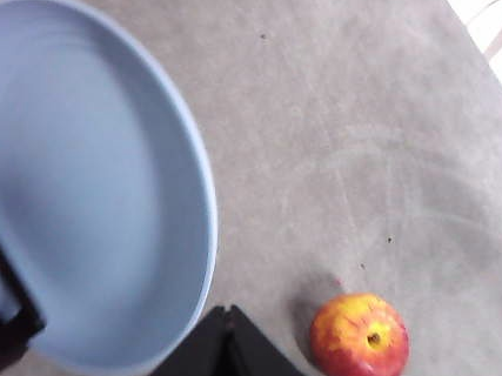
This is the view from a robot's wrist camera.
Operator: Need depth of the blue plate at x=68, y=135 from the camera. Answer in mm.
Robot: 299
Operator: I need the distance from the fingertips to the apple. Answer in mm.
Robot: 302
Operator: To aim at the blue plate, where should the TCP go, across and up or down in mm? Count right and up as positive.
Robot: (-88, +8)
